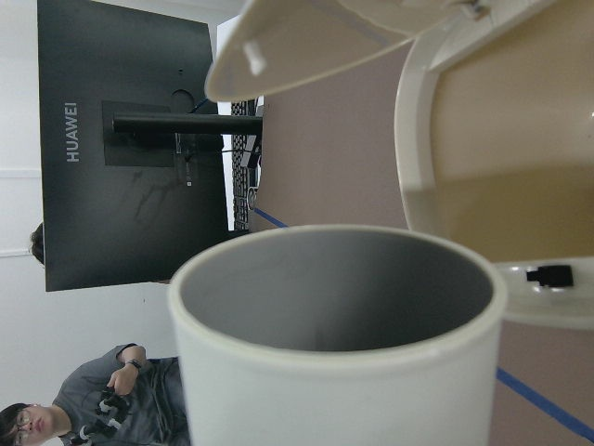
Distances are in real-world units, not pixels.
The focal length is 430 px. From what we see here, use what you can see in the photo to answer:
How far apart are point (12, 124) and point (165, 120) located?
193.3 cm

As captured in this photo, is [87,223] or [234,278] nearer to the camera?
[234,278]

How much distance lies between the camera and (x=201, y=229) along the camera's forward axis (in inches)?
32.39

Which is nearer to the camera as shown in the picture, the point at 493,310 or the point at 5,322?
the point at 493,310

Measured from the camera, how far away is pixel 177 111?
0.84 meters

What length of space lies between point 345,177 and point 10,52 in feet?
7.61

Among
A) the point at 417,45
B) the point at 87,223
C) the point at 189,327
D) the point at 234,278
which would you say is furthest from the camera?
the point at 87,223

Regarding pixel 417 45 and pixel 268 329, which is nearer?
pixel 268 329

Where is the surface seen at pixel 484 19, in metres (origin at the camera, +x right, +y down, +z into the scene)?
(0.073, -0.079, 0.169)

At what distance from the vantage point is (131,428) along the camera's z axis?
189.7cm

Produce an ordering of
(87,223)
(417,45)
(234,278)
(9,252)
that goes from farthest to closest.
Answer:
(9,252) → (87,223) → (417,45) → (234,278)

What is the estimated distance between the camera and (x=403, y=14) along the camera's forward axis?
0.574 ft

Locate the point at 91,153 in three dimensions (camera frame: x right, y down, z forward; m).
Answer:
(-0.361, -0.119, 0.750)

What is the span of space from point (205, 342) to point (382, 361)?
0.116ft

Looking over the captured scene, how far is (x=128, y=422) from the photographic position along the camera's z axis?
6.234 feet

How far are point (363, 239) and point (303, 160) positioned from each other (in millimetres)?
469

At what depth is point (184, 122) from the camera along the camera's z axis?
0.75m

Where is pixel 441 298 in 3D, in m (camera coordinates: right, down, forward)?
(0.045, 0.024, 0.135)

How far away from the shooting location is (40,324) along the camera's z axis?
2443 millimetres

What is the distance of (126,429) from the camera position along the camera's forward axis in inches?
74.83

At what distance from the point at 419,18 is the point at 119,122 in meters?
0.64

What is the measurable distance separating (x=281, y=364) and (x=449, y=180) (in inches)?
6.07

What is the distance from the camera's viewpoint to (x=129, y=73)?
80.4 cm
